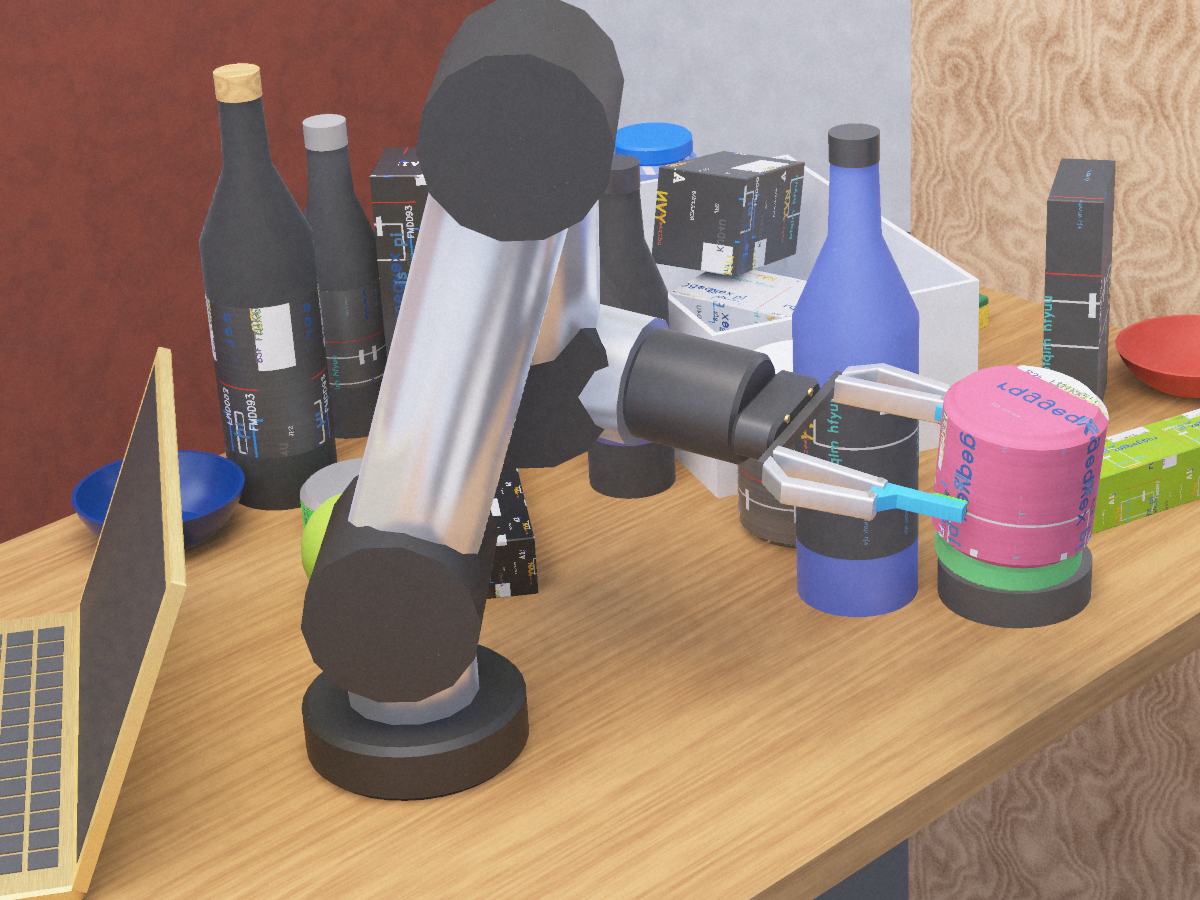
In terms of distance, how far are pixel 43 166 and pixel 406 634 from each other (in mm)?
852

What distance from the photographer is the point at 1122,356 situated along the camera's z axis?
1804 mm

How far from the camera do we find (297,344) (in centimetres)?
167.3

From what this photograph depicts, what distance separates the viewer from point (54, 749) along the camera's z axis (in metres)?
1.429

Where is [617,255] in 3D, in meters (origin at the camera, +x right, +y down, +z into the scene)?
(0.011, -0.128, 1.642)

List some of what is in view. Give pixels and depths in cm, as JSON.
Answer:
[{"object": "jar", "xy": [1019, 475], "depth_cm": 129.1}]

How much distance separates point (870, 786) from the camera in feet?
4.516

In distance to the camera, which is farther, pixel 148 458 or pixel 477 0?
pixel 477 0

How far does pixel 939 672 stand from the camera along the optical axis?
1481 mm

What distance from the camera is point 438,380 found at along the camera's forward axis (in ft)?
4.267

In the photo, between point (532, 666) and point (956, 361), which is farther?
point (956, 361)

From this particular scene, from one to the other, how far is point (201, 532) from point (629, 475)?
289mm

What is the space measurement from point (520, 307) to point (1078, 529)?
0.317m

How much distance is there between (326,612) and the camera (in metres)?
1.345

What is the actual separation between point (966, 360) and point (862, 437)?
267mm

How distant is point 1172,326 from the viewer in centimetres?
186.3

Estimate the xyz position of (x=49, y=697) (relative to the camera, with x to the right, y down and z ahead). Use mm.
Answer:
(-326, 147, 1482)

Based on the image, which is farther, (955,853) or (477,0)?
(955,853)
